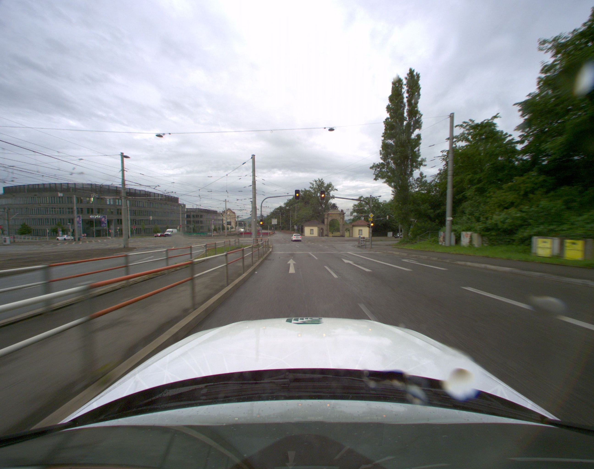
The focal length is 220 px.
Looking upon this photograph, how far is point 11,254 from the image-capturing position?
60.1 ft

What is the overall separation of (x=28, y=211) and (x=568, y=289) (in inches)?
4903

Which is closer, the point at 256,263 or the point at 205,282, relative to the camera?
the point at 205,282

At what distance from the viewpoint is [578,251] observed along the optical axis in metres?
9.28

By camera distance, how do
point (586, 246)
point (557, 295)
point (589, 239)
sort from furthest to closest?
point (589, 239)
point (586, 246)
point (557, 295)

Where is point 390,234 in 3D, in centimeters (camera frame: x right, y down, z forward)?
(2974, 45, 7420)

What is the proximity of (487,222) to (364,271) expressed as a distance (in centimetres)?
1263

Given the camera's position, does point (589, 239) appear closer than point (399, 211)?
Yes

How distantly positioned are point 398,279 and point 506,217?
1145cm

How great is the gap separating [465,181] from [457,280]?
23.3m

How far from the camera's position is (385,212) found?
7091 centimetres

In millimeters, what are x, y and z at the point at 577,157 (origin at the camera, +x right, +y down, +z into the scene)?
(21104, -5683, 16977)

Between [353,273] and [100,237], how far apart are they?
10219 cm

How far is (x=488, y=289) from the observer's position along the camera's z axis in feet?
20.1

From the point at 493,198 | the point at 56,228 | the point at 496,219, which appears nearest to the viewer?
the point at 496,219

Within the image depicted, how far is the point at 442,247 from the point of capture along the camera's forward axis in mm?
18738

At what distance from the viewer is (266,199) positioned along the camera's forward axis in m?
23.7

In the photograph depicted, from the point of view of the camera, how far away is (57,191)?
78787 mm

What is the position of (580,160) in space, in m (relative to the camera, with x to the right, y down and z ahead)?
(21.42, -5.50, 17.03)

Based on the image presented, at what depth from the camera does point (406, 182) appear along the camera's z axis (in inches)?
1043

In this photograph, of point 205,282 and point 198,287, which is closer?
point 198,287

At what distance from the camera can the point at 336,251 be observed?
21.3m

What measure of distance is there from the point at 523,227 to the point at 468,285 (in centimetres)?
1097
